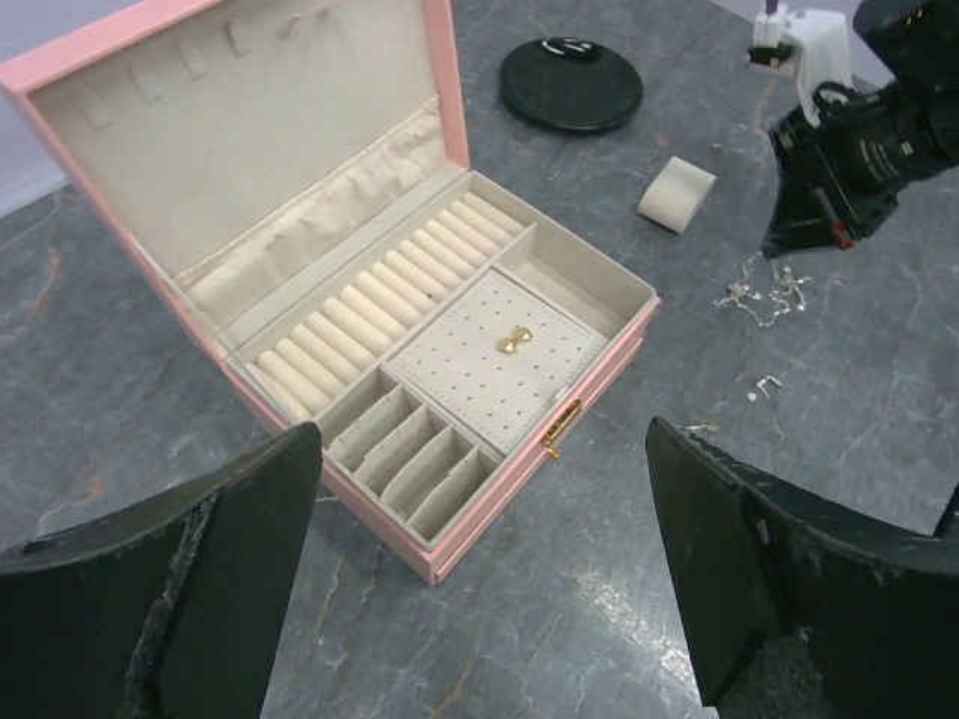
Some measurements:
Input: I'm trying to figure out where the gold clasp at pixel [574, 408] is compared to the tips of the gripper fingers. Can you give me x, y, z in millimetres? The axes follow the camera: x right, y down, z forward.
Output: (54, 10, 207)
